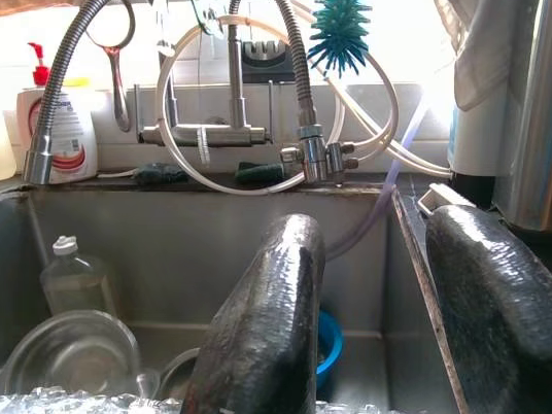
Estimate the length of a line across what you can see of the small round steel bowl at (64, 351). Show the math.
True size ~ 13.0 cm
Edges: (14, 350), (138, 353)
Size in pixels = sqrt((138 - 14)**2 + (353 - 350)**2) = 124 px
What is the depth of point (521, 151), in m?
0.329
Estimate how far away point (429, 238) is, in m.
0.094
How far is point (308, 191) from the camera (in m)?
0.529
